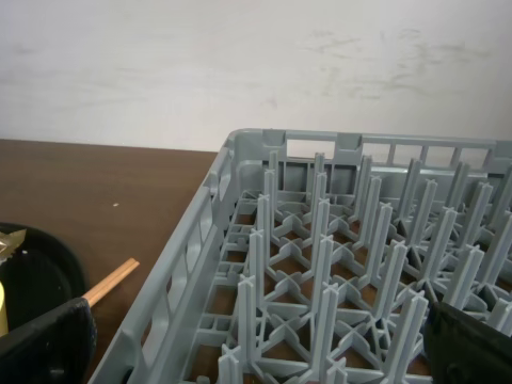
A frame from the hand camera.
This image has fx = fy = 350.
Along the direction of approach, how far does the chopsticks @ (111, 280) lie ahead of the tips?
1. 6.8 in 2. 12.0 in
1
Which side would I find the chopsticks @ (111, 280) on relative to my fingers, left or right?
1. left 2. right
1
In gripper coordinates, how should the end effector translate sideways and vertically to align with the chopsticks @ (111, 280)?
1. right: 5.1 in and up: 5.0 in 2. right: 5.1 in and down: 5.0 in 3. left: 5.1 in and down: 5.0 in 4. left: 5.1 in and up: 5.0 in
3
